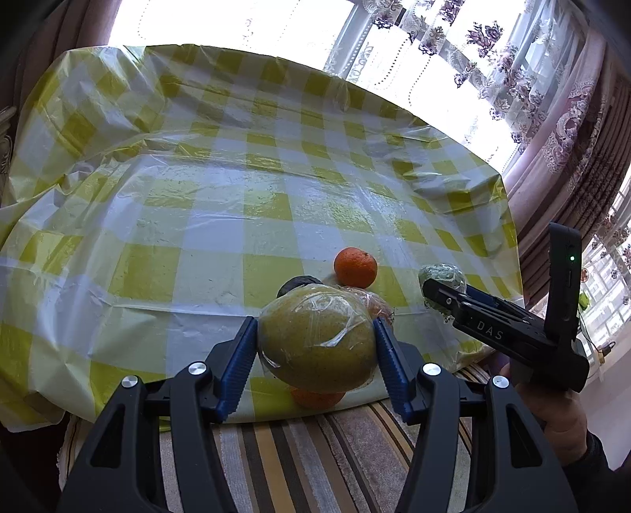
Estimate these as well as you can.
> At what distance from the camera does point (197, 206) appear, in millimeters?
231 mm.
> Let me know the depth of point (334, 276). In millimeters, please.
237 mm.
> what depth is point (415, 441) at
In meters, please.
0.128 m.
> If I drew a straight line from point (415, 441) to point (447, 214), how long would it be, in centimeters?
48.9 cm.
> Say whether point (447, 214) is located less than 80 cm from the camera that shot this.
Yes.
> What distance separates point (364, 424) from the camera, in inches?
5.6 in.
